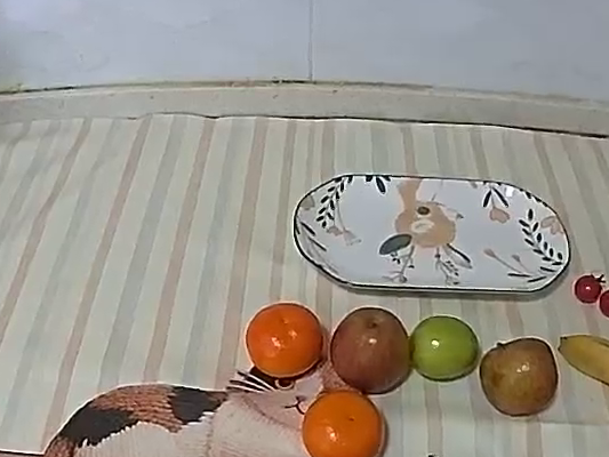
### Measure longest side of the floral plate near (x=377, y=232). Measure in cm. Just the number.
28.1

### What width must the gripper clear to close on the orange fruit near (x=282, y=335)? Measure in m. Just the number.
0.065

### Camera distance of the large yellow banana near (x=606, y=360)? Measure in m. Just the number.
0.580

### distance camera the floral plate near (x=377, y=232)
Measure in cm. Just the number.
70.3

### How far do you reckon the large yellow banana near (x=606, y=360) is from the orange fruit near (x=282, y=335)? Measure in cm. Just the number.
29.0

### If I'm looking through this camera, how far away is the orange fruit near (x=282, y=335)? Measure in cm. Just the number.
57.5

